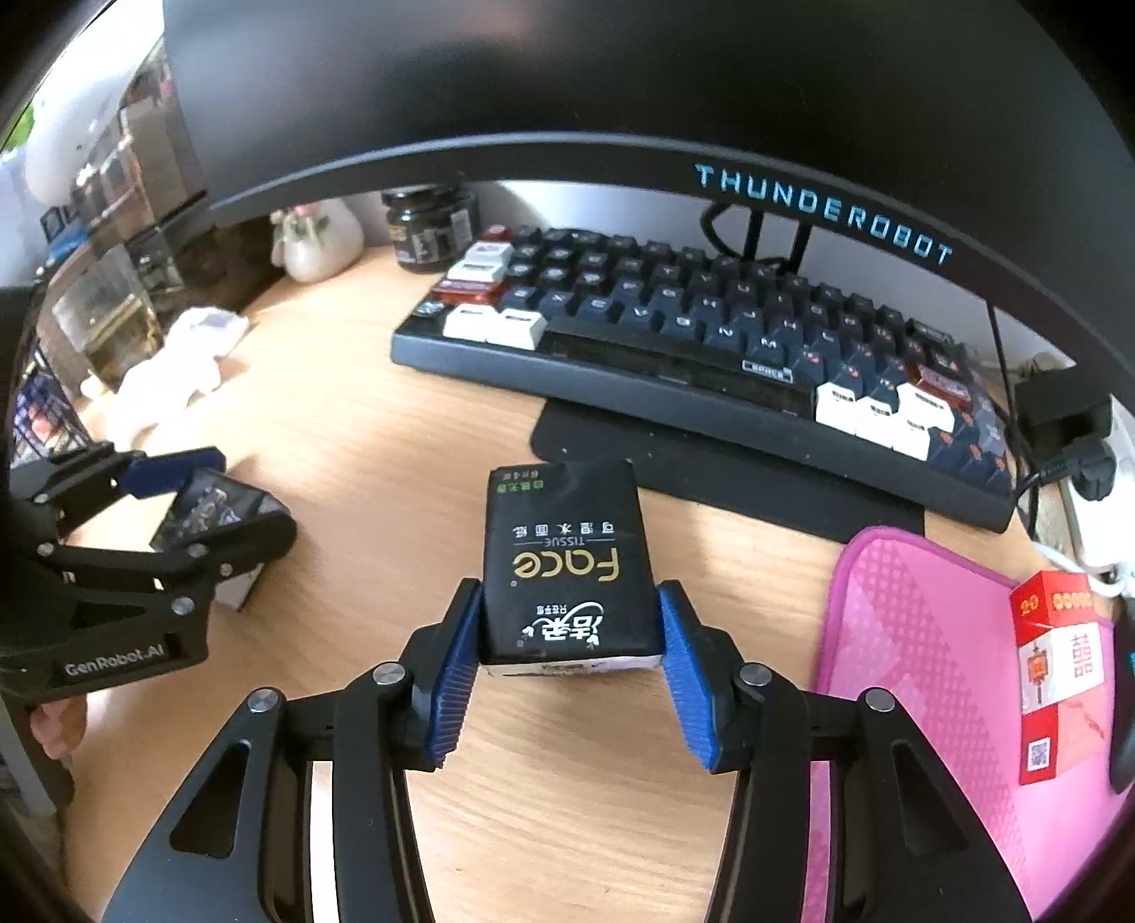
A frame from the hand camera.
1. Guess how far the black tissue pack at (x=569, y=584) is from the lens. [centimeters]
It's roughly 11.2 centimeters from the lens.
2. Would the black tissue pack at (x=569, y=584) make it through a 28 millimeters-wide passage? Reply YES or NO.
NO
